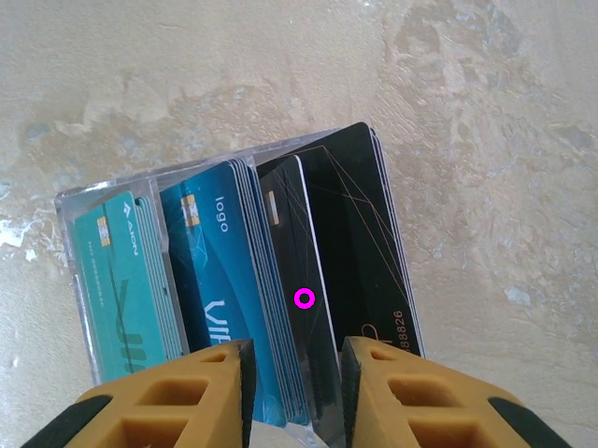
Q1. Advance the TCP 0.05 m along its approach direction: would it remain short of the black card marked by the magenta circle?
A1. Nope.

